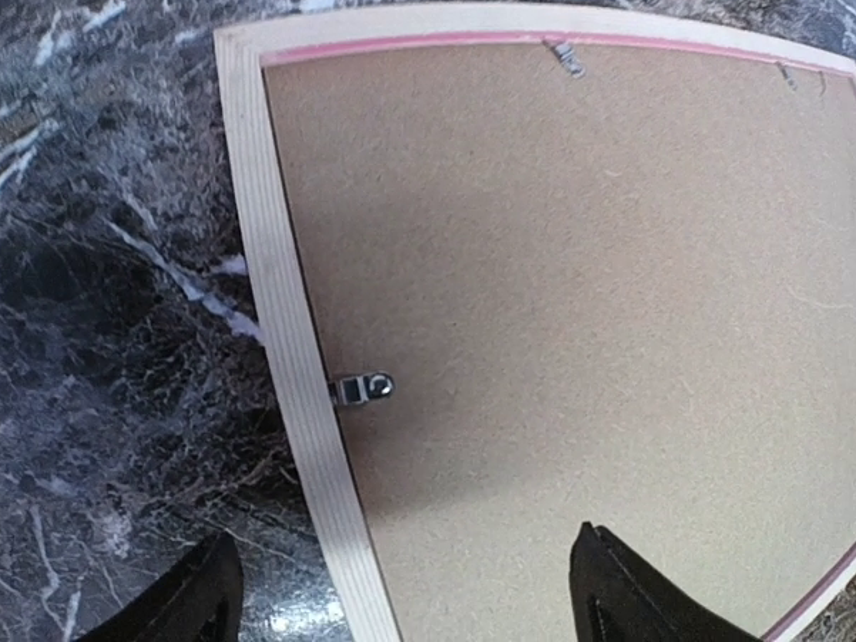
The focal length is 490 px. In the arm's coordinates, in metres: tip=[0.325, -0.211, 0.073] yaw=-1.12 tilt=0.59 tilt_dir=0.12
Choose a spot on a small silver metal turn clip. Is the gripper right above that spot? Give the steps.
Small silver metal turn clip: pixel (359, 389)
Going straight down, the gripper lands at: (369, 496)
Offset right in the picture ≈ -0.003 m
Offset up in the picture ≈ 0.035 m
Picture right, in the arm's axes = (cos(yaw), sin(yaw)) = (cos(-1.12), sin(-1.12)) = (0.436, -0.900)
Picture up, in the arm's axes = (-sin(yaw), cos(yaw)) = (0.900, 0.436)
Move = offset right × picture right + offset up × picture up = -0.003 × (0.436, -0.900) + 0.035 × (0.900, 0.436) = (0.030, 0.018) m
New position = tip + move = (0.325, -0.211) + (0.030, 0.018) = (0.355, -0.193) m
Length of the move = √(0.030² + 0.018²) = 0.035 m
Lined up (within 0.02 m)? 0.035 ≥ 0.02, so no
